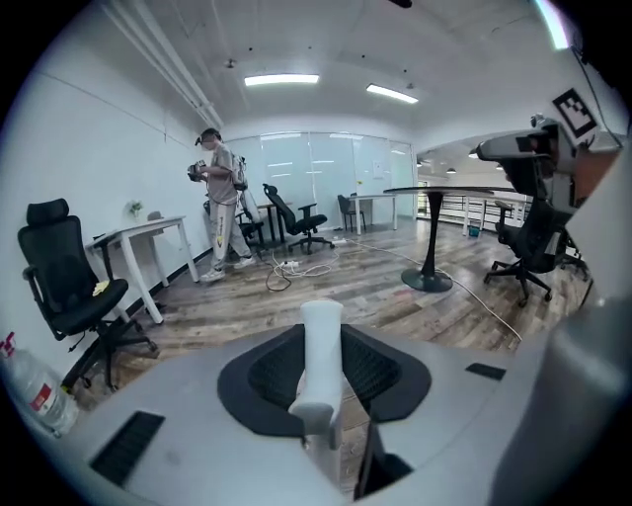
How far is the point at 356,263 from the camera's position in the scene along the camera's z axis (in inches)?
60.94

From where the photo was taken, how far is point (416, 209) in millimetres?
4040

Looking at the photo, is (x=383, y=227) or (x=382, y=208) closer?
(x=383, y=227)

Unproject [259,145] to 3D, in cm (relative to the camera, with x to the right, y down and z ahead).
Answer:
(-129.4, -230.2, 267.7)

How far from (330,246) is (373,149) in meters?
3.065

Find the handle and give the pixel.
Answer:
[321, 355]

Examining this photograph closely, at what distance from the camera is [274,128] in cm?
263.5

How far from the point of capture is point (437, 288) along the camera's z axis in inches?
36.28

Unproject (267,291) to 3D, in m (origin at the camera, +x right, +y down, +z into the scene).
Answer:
(-0.429, 0.317, 1.165)

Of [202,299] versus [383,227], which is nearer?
[202,299]

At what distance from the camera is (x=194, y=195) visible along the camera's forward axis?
2115 millimetres

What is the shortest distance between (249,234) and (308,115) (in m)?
3.025

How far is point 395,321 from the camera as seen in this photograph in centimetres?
73.0

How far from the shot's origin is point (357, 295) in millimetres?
1004

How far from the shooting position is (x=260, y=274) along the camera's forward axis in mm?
1491

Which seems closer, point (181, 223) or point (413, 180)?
point (181, 223)

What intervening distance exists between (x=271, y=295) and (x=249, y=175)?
286.5cm

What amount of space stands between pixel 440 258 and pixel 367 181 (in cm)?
283.8
